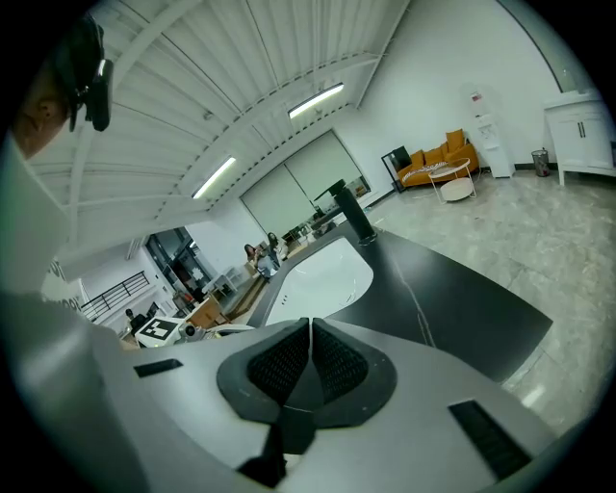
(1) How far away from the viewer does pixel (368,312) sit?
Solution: ~19.0 centimetres
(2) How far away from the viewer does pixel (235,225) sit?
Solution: ~434.8 centimetres
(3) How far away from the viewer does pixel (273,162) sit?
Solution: ~377.5 centimetres
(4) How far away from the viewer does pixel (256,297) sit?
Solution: ~335.2 centimetres
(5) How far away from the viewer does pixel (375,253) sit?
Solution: ~31.7 centimetres
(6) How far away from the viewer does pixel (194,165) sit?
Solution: ~203.1 centimetres
